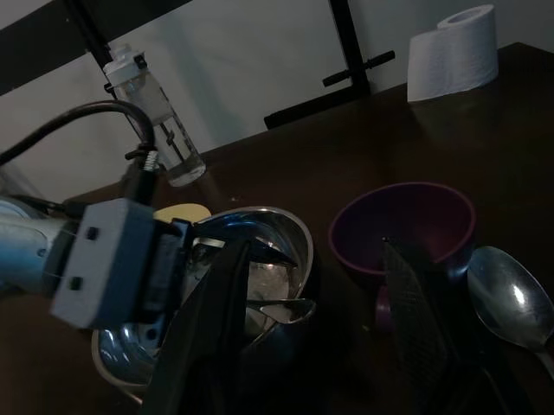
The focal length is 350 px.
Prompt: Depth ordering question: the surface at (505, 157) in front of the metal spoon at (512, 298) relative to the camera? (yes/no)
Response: no

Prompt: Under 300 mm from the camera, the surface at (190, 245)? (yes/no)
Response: yes

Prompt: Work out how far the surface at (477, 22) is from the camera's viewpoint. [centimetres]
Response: 45.5

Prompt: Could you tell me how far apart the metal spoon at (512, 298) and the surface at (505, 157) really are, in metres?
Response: 0.194

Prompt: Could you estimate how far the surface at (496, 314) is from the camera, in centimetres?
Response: 20.0

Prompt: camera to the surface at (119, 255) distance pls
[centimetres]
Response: 15.4

